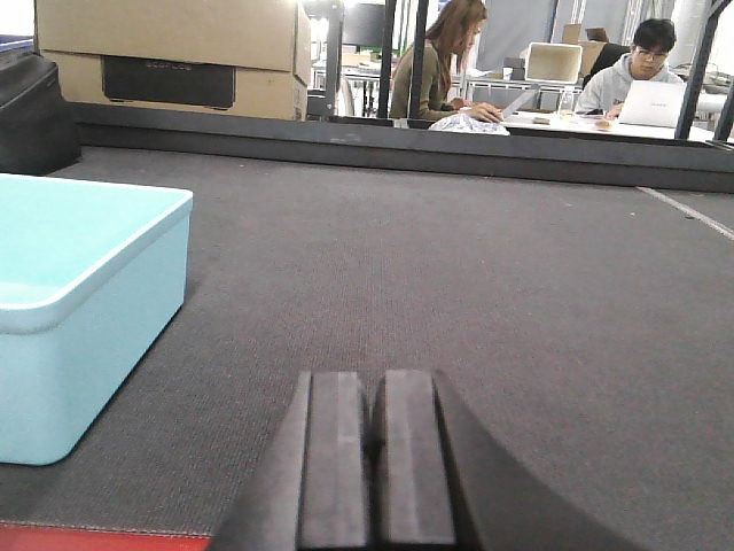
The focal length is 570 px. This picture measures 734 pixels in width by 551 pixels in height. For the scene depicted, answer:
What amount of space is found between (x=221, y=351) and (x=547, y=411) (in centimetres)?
24.9

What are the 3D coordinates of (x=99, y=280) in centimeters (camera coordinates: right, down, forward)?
(-16.0, 1.4, 33.9)

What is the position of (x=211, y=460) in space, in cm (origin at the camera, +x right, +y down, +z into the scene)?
(-9.1, 11.9, 33.2)

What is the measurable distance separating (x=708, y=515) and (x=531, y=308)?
0.866ft

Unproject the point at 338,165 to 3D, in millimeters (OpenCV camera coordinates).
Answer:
(-57, -176, 1092)

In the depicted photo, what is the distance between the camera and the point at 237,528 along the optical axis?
0.072 meters

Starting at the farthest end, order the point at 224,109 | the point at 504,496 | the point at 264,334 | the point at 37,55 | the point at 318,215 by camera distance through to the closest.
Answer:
the point at 224,109 → the point at 37,55 → the point at 318,215 → the point at 264,334 → the point at 504,496

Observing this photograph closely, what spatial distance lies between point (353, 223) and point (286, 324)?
31.1 cm

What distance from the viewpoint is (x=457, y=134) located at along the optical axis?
104.0 cm

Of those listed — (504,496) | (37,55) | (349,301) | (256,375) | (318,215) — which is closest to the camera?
(504,496)

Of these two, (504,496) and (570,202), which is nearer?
(504,496)

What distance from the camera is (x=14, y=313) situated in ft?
0.934

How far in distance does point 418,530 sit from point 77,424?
320 millimetres

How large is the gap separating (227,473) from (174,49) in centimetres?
92.7

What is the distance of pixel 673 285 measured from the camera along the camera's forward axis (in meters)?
0.644

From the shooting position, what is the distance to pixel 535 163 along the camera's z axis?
105.8 centimetres

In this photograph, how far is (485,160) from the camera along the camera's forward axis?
106.0 cm

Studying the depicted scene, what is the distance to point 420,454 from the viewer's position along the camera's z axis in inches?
3.45

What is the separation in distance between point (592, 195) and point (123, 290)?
83.2cm

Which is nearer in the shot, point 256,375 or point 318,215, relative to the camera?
point 256,375

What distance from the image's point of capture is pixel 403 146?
1067 millimetres

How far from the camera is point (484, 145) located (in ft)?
3.452

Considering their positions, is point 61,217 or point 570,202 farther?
point 570,202
